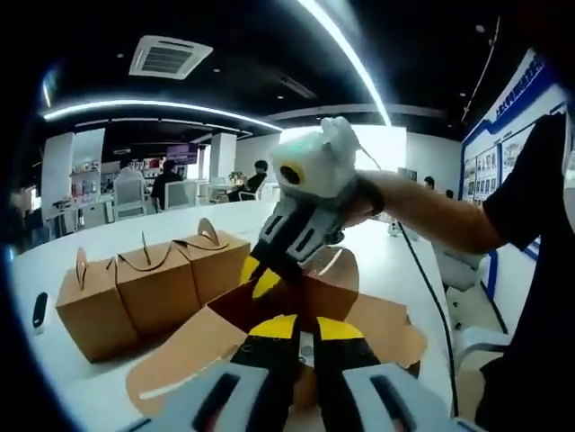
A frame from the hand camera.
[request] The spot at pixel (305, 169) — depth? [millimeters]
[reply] Approximately 159 millimeters.
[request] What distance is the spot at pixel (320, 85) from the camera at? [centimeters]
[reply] Approximately 266.6 centimeters.
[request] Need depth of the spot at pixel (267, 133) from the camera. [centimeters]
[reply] Approximately 499.0 centimeters.
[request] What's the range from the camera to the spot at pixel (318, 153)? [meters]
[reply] Approximately 0.152 meters.
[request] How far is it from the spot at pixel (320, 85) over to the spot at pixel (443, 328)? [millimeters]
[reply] Approximately 3720 millimeters.
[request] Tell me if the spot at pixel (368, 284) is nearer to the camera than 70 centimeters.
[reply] Yes.
